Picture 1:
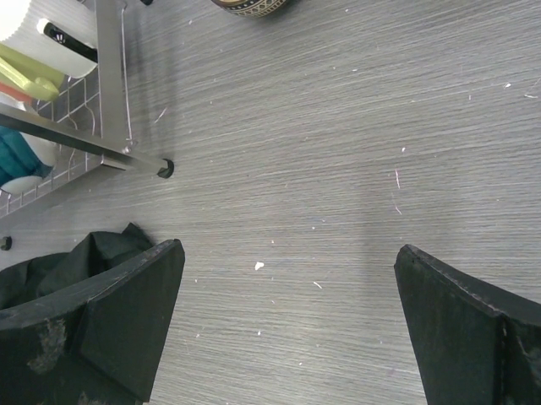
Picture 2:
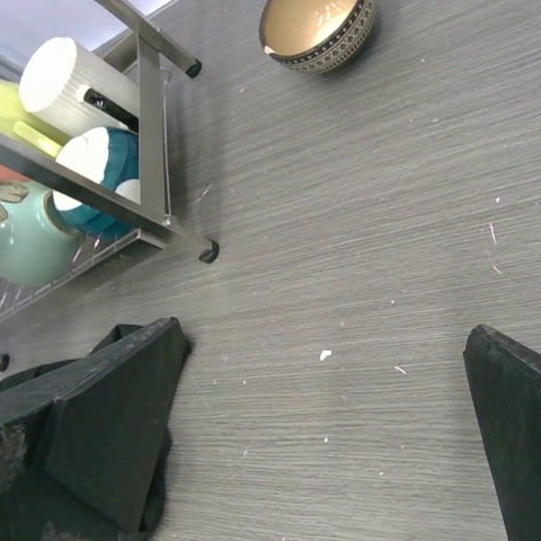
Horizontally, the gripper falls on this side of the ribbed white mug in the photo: right
